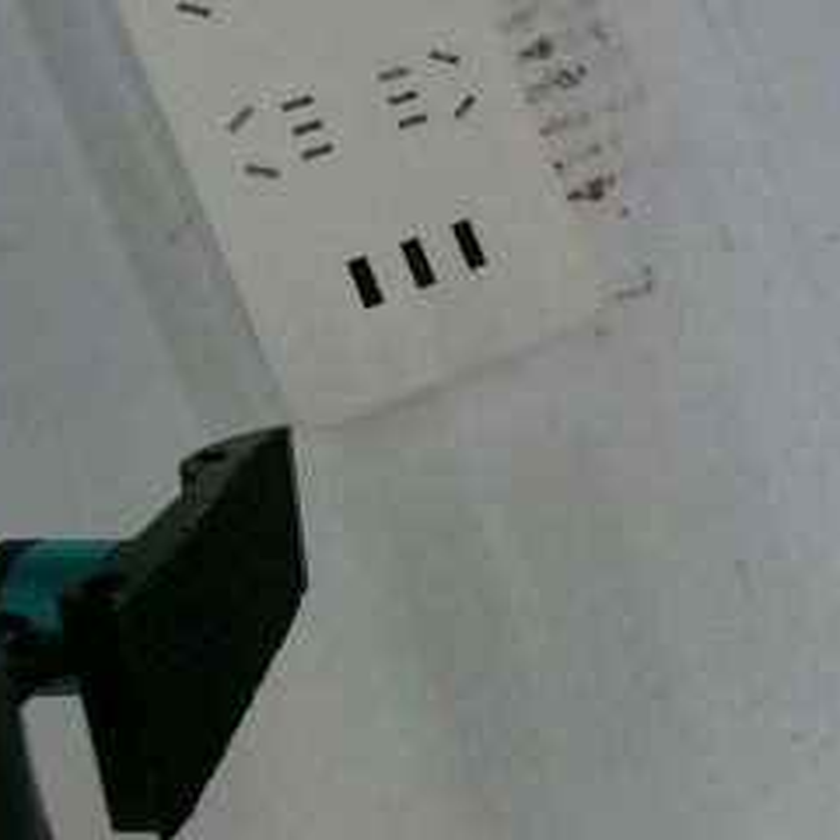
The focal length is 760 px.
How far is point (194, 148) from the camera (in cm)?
17.9
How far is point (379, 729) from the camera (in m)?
0.21
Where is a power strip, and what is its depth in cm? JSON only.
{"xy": [379, 211], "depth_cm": 18.7}
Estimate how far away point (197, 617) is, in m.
0.07
